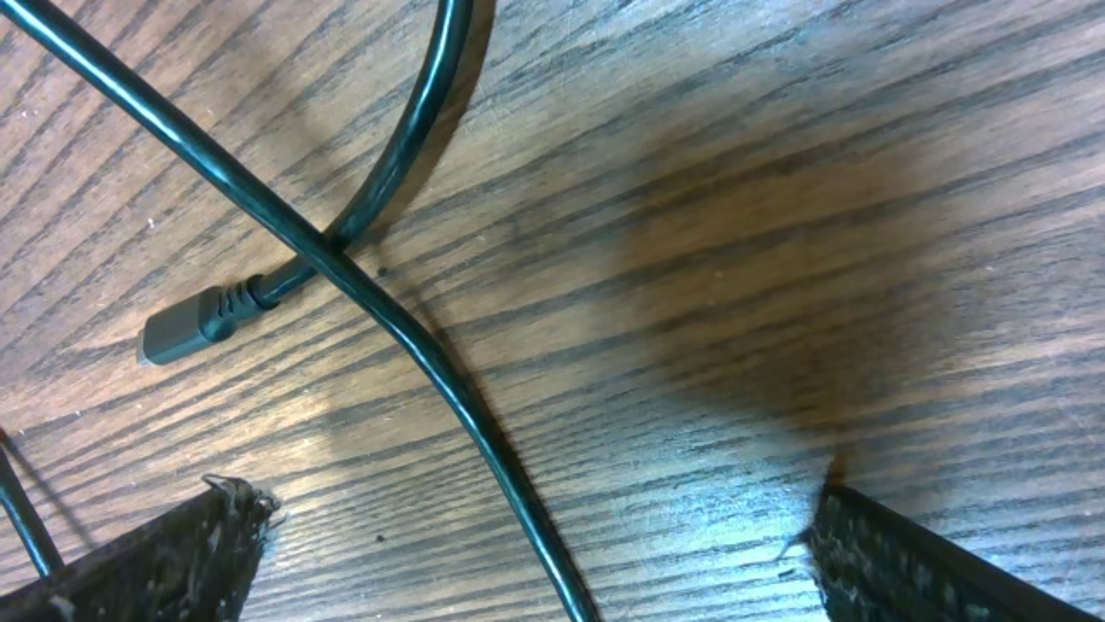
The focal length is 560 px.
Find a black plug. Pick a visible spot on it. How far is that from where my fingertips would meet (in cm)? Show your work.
Where the fingertips would meet: at (546, 514), depth ≈ 9.5 cm
Black plug: at (197, 322), depth ≈ 10.7 cm
Forward = object depth - fingertip depth = 10.7 - 9.5 = 1.2 cm
Right of the fingertips ≈ -6.7 cm
Down from the fingertips ≈ -3.2 cm
Distance = √(forward² + right² + down²) = √(1.2² + (-6.7)² + (-3.2)²) = 7.5 cm
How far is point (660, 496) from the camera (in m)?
0.104
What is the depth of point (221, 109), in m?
0.104
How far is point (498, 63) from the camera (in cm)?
8.8
